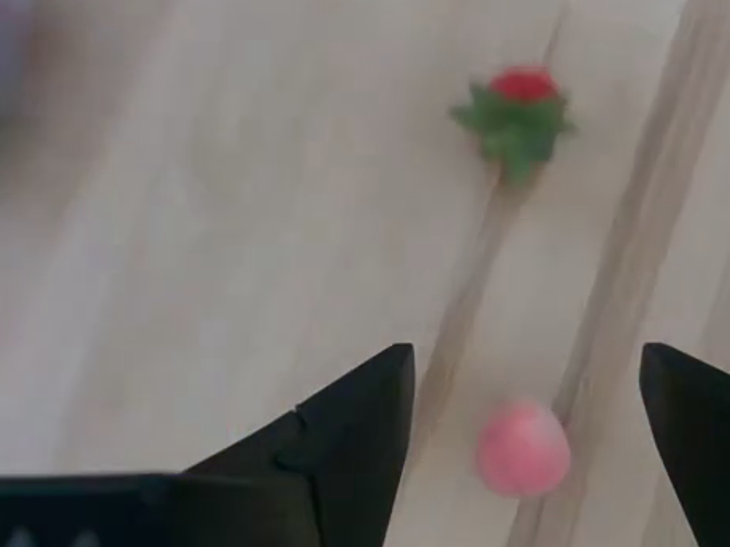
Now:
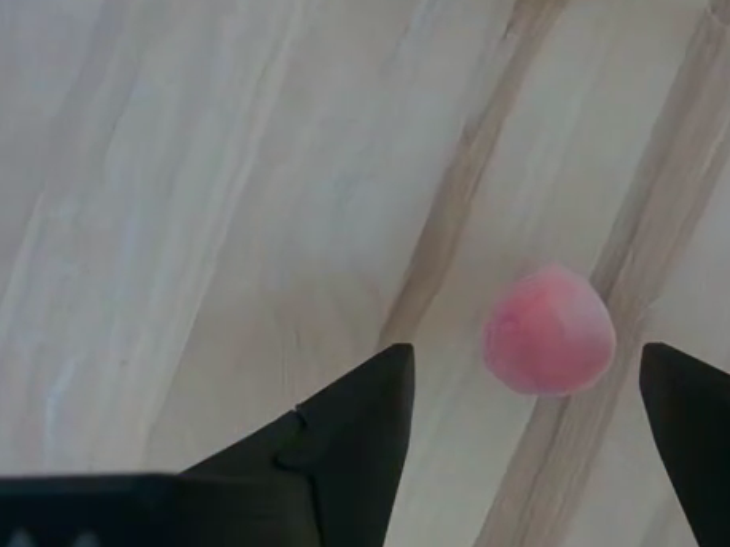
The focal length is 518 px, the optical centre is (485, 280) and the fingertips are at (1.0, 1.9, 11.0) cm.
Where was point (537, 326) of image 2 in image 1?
[511, 441]
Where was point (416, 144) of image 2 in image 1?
[422, 306]
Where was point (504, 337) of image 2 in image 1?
[489, 452]
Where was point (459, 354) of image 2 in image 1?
[458, 465]
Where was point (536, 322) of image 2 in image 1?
[510, 438]
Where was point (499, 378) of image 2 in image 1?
[488, 484]
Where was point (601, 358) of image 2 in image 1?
[562, 464]
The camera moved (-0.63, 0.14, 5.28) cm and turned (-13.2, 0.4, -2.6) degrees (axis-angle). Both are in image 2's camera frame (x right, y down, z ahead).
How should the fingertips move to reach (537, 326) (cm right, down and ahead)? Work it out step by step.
In image 1: (511, 441)
Lens distortion: small
Without the rotation = (511, 441) rotated by (13.2, -0.4, 2.6) degrees = (502, 318)
Parallax in x = 502 - 537 = -35 px
Pixels from centre = 502 - 485 = 17 px
Depth = (focal length * move right - pixels from centre * move ahead) / parallax = (518 * (-0.63) - 17 * 5.28) / (-35) = (-326.34 - 89.76) / (-35) = -416.1 / (-35) = 11.9 cm
Right of the camera = (x - centre x) * depth / focal length = (537 - 485) * 11.9 / 518 = 1.2 cm
Down from the camera = (y - centre y) * depth / focal length = (326 - 280) * 11.9 / 518 = 1.1 cm
From the fingertips = (right, down, depth) - fingertips = (1.2, 1.1, 11.9) - (1.0, 1.9, 11.0) = (0.2, -0.8, 0.9) cm
If I closed now, would that point be between the fingertips? maybe
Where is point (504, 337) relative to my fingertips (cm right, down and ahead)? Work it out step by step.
In image 1: (489, 452)
Lens distortion: small
Without the rotation = (489, 452) rotated by (13.2, -0.4, 2.6) degrees = (480, 327)
Parallax in x = 480 - 504 = -24 px
Pixels from centre = 480 - 485 = -5 px
Depth = (focal length * move right - pixels from centre * move ahead) / parallax = (518 * (-0.63) - (-5) * 5.28) / (-24) = (-326.34 - (-26.4)) / (-24) = -299.94 / (-24) = 12.5 cm
Right of the camera = (x - centre x) * depth / focal length = (504 - 485) * 12.5 / 518 = 0.5 cm
Down from the camera = (y - centre y) * depth / focal length = (337 - 280) * 12.5 / 518 = 1.4 cm
From the fingertips = (right, down, depth) - fingertips = (0.5, 1.4, 12.5) - (1.0, 1.9, 11.0) = (-0.5, -0.5, 1.5) cm
If I closed now, would that point be between the fingertips? no
